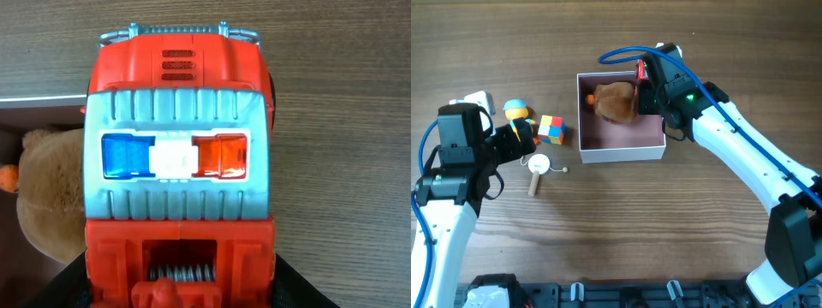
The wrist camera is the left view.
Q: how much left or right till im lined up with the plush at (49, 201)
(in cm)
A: The horizontal offset in the image from the tool tip to the plush at (49, 201) is 7.8 centimetres to the left.
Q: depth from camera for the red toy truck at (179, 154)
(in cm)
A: From the viewpoint of this photo, the red toy truck at (179, 154) is 6.6 centimetres away.
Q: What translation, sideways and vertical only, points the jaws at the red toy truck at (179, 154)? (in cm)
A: Lining up the fingers on the red toy truck at (179, 154) means moving them 0.0 centimetres to the left and 4.3 centimetres up.
